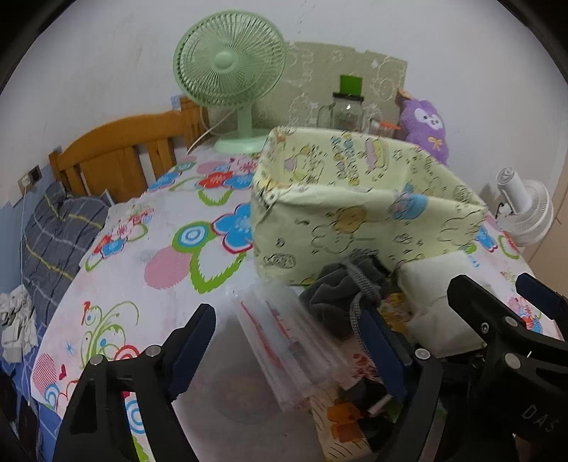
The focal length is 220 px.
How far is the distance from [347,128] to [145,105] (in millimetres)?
616

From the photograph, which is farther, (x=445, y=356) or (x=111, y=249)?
(x=111, y=249)

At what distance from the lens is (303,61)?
1.351ft

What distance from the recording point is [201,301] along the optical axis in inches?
6.91

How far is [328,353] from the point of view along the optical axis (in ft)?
0.386

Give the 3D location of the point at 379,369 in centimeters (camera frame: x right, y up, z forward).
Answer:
(3.9, -5.1, 7.7)

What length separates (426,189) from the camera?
0.686ft

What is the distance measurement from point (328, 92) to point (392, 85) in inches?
7.43

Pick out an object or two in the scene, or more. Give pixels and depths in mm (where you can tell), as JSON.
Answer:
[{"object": "grey drawstring pouch", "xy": [341, 295], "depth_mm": 128}, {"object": "green fan", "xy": [231, 75], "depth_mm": 284}, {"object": "folded white cloth", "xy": [437, 291], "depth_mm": 118}, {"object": "clear plastic bag", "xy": [288, 345]}, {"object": "pale yellow cartoon-print fabric box", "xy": [359, 213], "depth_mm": 128}, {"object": "wooden headboard", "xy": [121, 156], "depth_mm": 570}]

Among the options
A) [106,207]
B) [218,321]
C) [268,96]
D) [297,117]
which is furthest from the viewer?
[106,207]

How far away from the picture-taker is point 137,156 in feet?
1.950

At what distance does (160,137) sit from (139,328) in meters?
0.622

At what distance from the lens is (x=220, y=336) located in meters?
0.153

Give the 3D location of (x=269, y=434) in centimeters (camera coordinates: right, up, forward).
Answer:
(-1.1, -11.8, 10.2)

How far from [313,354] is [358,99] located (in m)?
0.474

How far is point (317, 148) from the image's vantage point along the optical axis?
0.776 feet

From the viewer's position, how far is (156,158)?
587 mm

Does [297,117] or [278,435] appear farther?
[297,117]
